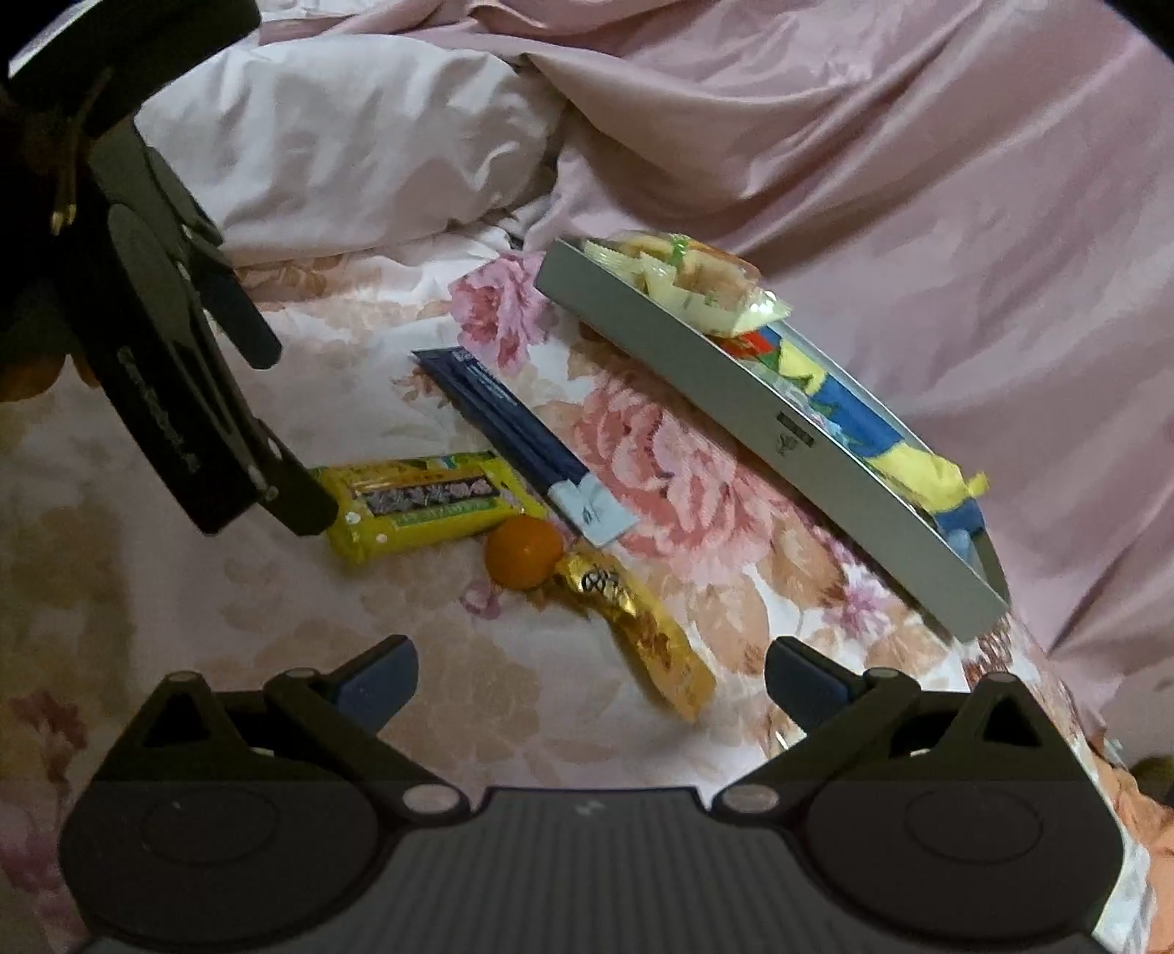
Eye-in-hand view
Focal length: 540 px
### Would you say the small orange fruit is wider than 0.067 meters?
No.

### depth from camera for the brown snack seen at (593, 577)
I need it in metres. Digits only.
0.243

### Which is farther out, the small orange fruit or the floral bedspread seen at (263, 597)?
small orange fruit

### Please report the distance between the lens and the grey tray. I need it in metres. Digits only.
0.247

